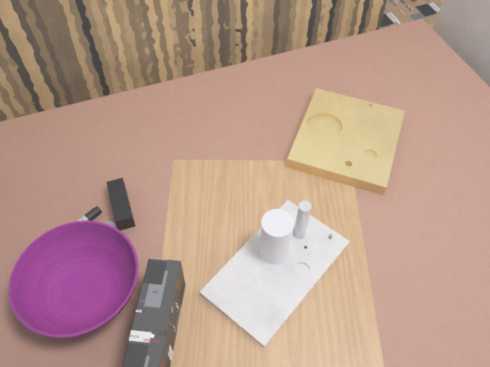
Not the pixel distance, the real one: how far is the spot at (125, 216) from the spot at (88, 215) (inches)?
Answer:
2 inches
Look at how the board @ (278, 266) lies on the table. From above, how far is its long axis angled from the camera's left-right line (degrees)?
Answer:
50 deg
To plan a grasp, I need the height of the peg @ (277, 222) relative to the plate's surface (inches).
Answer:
3 inches
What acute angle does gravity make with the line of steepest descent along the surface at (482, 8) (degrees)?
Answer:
0 deg
